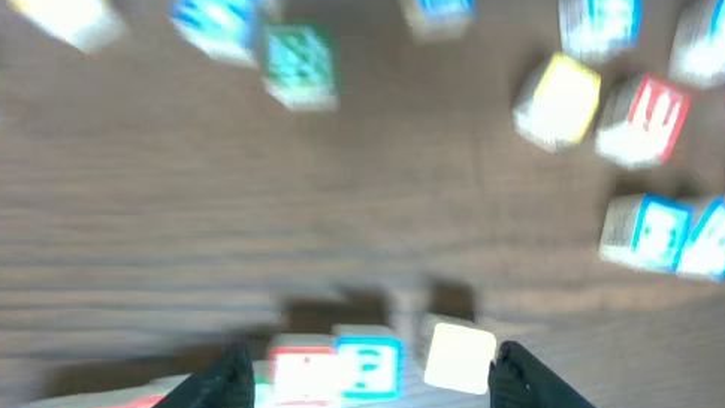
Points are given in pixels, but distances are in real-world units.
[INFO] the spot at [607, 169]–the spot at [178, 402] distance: 0.28 m
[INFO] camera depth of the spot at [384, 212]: 0.27 m
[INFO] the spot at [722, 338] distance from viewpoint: 0.29 m
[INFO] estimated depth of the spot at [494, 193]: 0.28 m
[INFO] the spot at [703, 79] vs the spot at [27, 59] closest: The spot at [27, 59]
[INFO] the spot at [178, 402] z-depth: 0.07 m
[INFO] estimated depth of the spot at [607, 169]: 0.29 m
